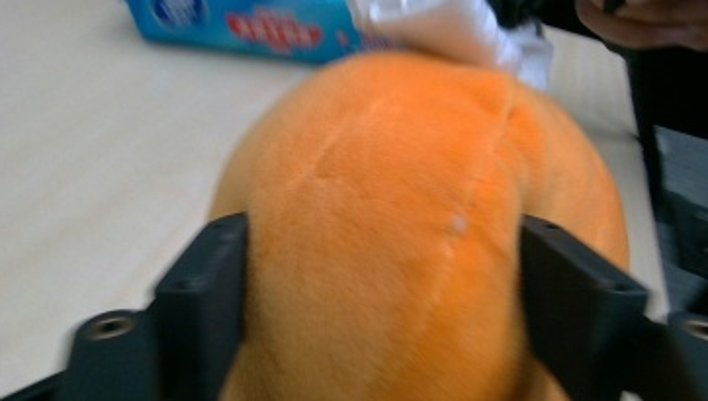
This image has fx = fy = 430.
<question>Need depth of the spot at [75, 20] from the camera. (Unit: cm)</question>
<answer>29.8 centimetres from the camera.</answer>
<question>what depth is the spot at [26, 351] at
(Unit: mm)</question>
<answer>Depth: 142 millimetres.</answer>
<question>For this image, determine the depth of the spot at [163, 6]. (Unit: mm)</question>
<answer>Approximately 267 millimetres.</answer>
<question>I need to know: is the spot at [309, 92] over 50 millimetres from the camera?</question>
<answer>yes</answer>
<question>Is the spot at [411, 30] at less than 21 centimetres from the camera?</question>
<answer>yes</answer>
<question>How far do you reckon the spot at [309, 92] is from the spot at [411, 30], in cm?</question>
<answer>3.7 centimetres</answer>
